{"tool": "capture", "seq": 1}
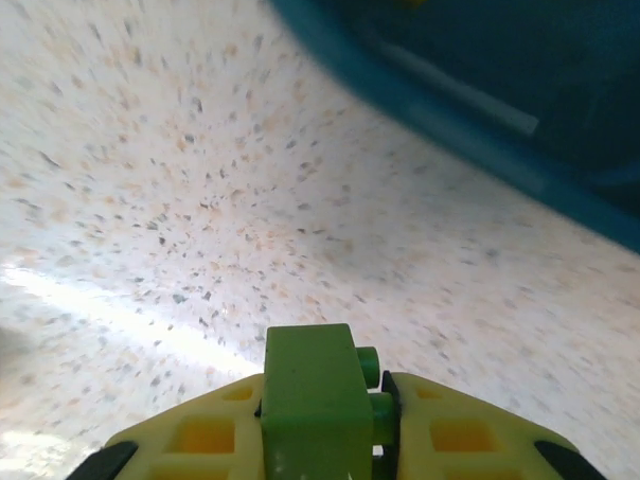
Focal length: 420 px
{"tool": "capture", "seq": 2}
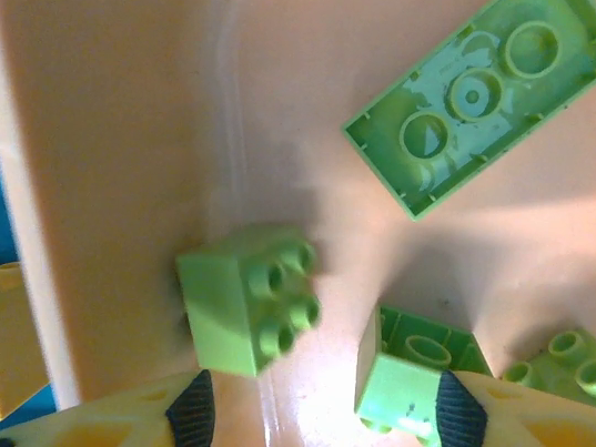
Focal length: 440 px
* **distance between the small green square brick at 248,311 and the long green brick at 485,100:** 8.0 cm
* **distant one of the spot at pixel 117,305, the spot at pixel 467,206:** the spot at pixel 467,206
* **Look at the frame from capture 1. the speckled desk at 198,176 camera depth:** 13.5 cm
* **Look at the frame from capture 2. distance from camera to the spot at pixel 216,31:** 12.3 cm
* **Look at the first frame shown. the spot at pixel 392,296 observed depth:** 14.7 cm
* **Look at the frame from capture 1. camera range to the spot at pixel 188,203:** 13.7 cm
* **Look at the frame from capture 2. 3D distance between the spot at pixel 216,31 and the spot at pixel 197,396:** 9.5 cm
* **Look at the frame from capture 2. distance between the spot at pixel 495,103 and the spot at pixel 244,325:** 8.4 cm
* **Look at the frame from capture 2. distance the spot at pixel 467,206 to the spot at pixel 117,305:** 9.5 cm
